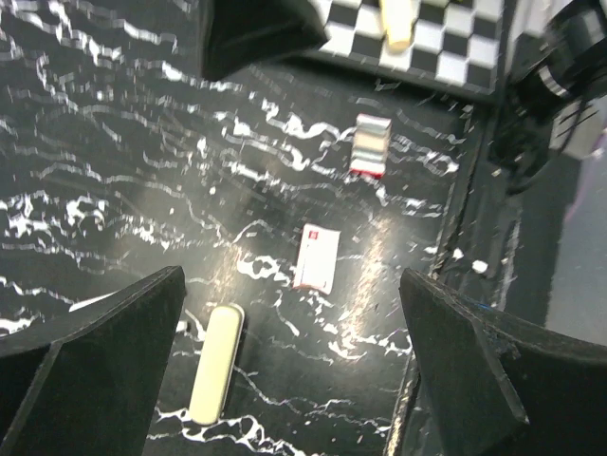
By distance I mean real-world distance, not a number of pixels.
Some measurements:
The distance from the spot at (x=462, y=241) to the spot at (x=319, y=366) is 8.4 inches.
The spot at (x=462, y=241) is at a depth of 16.7 inches.
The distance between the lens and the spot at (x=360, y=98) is 17.7 inches.
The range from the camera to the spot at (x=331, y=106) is 17.5 inches.
